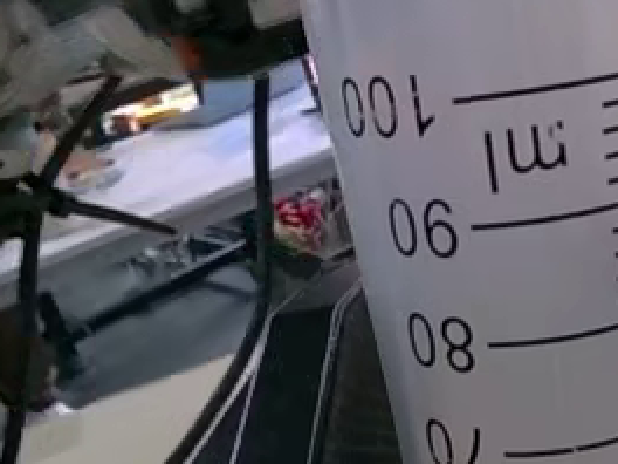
how far away is the spot at x=354, y=190 from the camera in this shot
Answer in a sentence.
From the lens, the spot at x=354, y=190 is about 77 mm away.
What's the as-the-crow-flies distance from the spot at x=497, y=357 to the spot at x=539, y=437? Answer in a sentence.
The distance of the spot at x=497, y=357 from the spot at x=539, y=437 is about 8 mm.
Looking at this photo, what's the depth of the spot at x=239, y=460? Answer in a sentence.
From the look of it, the spot at x=239, y=460 is 66 mm from the camera.
I'm wondering how far the spot at x=607, y=357 is from the spot at x=544, y=90. Answer in a sentence.
The straight-line distance between the spot at x=544, y=90 and the spot at x=607, y=357 is 22 mm.
the depth at the spot at x=481, y=205? Answer in a sentence.
The spot at x=481, y=205 sits 69 mm from the camera.
distance from the spot at x=239, y=460 to the spot at x=354, y=190? Answer in a sentence.
The distance separating the spot at x=239, y=460 and the spot at x=354, y=190 is roughly 24 mm.
